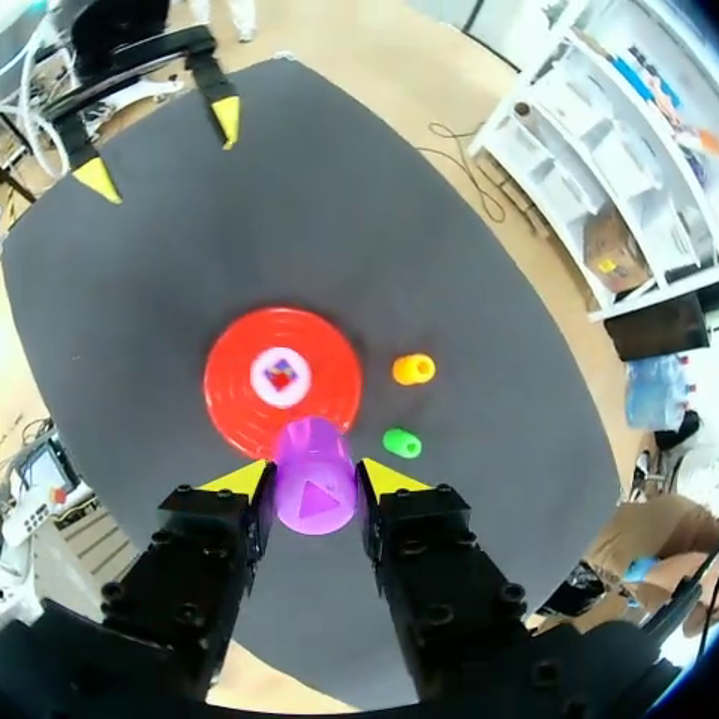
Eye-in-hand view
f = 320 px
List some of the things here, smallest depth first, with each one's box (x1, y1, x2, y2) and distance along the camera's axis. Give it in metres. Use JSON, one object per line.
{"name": "green plastic cylinder", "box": [382, 428, 422, 458], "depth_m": 0.318}
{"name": "red plate", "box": [204, 307, 361, 458], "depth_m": 0.323}

